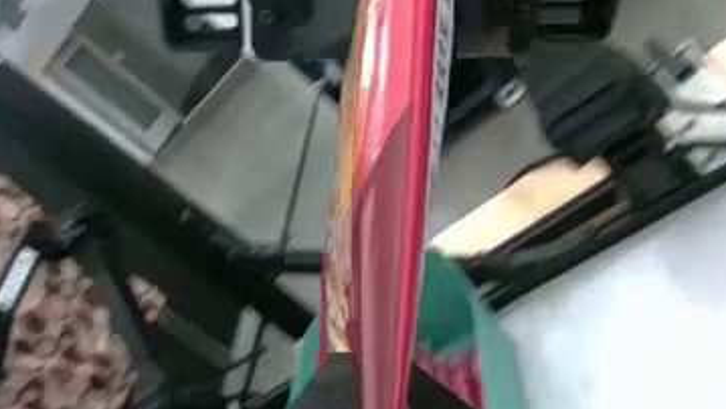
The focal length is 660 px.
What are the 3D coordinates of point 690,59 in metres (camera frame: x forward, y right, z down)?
(0.676, 0.309, -0.135)

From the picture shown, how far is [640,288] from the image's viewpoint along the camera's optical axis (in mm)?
564

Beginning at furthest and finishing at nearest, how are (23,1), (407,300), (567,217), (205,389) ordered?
(23,1) → (205,389) → (567,217) → (407,300)

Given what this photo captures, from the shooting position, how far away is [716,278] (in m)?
0.519

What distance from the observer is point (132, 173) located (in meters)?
0.606

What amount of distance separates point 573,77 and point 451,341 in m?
0.257

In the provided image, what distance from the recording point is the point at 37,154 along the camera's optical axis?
22.60 inches

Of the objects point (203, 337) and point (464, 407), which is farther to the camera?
point (203, 337)

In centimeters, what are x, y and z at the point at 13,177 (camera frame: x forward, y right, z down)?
(258.9, -145.7, -11.7)

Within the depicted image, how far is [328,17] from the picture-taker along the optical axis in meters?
0.226

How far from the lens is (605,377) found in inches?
20.78

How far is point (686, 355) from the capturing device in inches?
19.38

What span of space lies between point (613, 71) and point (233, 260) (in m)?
0.373

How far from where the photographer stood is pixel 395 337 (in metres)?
0.078

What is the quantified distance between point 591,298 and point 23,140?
52.6 centimetres

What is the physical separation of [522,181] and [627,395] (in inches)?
12.98

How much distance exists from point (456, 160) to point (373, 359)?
2.683 meters

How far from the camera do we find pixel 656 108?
1.821 ft

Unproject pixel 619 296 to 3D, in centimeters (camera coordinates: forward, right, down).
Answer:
(57.4, 21.5, 7.9)

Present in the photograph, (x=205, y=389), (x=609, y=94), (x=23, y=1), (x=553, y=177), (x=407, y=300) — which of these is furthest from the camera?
(x=23, y=1)

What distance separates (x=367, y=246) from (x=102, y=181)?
57.0cm

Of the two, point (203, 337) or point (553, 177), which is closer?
point (553, 177)

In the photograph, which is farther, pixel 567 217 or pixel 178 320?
pixel 178 320
